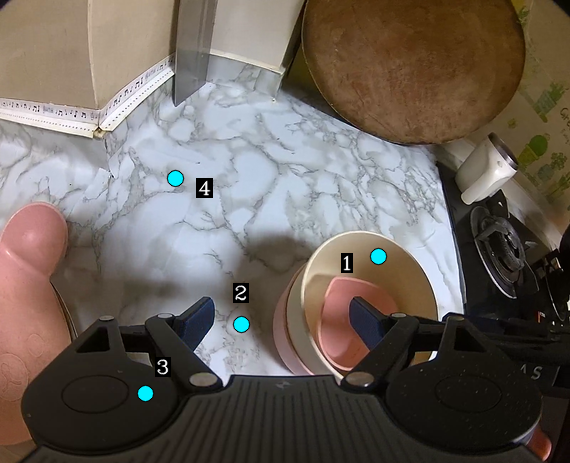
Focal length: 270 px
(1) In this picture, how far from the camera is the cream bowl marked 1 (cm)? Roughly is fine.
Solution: 19
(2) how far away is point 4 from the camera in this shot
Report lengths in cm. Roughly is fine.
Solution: 27
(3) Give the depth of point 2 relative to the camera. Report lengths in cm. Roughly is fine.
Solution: 22
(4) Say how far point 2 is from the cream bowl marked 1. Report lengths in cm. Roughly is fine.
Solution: 13
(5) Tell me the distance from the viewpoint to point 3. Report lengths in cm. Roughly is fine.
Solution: 5
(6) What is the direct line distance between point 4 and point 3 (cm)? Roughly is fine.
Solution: 26
